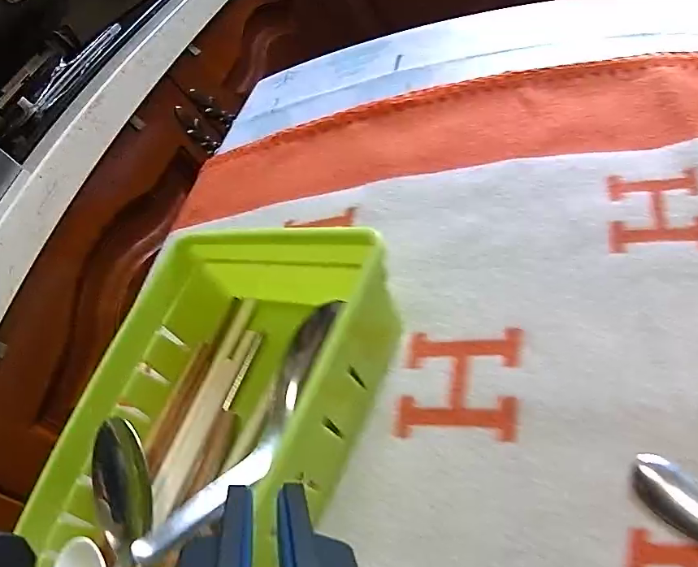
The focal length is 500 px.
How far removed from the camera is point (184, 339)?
0.237 metres

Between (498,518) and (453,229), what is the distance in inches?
5.07

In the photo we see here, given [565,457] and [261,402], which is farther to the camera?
[261,402]

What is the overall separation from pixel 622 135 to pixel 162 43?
0.403 meters

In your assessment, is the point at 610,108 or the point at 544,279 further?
the point at 610,108

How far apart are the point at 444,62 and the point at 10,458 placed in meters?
0.424

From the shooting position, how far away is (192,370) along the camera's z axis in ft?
0.764

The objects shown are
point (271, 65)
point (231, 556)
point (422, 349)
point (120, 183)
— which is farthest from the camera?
point (271, 65)

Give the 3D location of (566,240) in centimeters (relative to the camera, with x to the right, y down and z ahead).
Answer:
(9.2, -2.1, 19.5)

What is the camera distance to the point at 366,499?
0.164m

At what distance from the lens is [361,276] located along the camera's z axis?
6.57 inches

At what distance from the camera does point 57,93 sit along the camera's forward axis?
0.494 m

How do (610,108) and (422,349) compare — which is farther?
(610,108)

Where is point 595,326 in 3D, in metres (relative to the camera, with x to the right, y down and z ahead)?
(0.091, 0.012, 0.167)

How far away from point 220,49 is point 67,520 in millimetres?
517

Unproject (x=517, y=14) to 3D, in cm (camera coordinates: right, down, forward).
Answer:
(13.9, -21.5, 33.7)

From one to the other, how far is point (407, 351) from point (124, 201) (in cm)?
31.1

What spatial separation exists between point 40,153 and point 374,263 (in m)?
0.318

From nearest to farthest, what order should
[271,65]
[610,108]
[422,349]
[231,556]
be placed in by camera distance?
[231,556] < [422,349] < [610,108] < [271,65]

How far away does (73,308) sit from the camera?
0.346 meters

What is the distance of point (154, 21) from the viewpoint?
0.463 metres

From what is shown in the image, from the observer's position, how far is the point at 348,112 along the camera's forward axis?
1.067ft

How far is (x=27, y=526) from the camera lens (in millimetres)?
166
